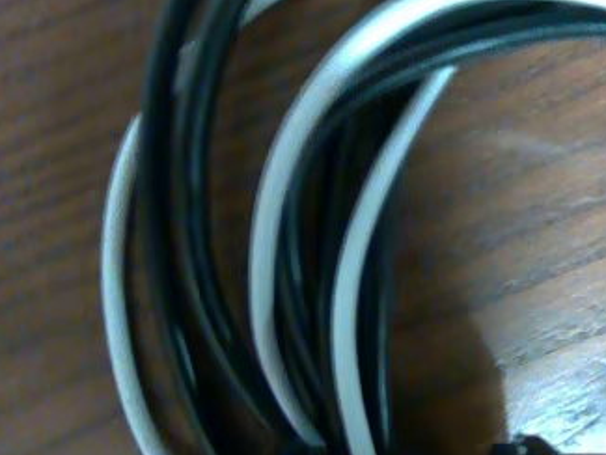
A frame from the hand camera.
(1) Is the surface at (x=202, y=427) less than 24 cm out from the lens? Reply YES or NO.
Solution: YES
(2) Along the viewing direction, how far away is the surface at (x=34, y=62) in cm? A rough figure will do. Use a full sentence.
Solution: In this image, the depth of the surface at (x=34, y=62) is roughly 10 cm.
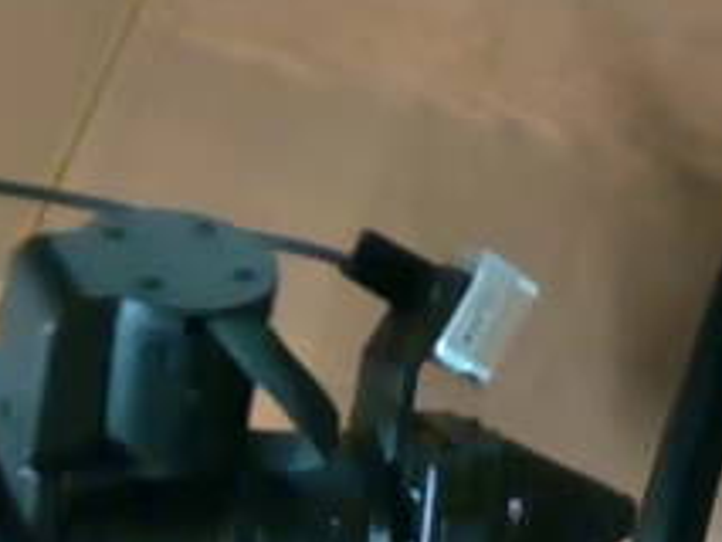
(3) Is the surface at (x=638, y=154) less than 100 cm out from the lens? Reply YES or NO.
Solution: YES
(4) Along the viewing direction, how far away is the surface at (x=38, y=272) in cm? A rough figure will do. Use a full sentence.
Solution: In this image, the depth of the surface at (x=38, y=272) is roughly 32 cm.
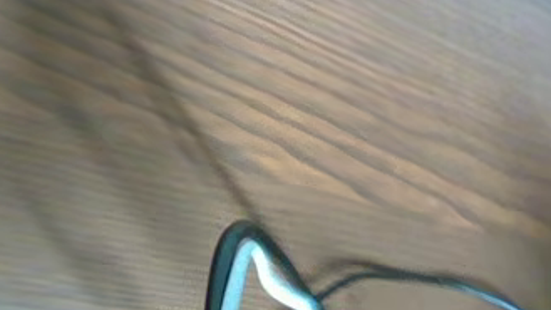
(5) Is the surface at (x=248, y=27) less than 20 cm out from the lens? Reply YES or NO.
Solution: NO
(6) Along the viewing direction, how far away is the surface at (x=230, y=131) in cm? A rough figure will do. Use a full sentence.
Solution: In this image, the depth of the surface at (x=230, y=131) is roughly 29 cm.
